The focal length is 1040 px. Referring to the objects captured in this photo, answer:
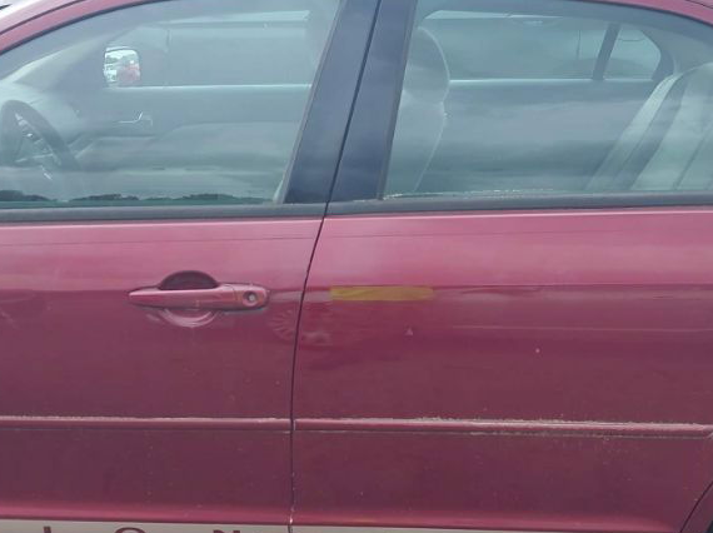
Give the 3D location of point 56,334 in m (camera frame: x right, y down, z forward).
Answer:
(-0.63, 0.14, 2.19)

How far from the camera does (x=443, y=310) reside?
2.13 meters

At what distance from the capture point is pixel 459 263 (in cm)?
214

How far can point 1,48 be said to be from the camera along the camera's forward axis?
7.51 ft

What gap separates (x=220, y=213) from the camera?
2.21 metres

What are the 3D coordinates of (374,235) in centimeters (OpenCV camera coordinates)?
(4, -6, 216)

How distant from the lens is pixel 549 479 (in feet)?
7.45

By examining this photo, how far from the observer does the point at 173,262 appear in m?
2.16

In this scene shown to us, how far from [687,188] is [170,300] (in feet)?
3.66

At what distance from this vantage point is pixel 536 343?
2.15 m

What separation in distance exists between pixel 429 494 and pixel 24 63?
4.32ft

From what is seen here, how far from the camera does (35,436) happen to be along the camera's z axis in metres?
2.28

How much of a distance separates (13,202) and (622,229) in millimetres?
1308

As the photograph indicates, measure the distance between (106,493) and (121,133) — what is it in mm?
811

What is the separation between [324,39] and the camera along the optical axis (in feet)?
7.50

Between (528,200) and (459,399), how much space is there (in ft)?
1.46

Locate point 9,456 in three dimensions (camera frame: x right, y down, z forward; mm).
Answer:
(-773, 422, 2305)

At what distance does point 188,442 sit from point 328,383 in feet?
1.14
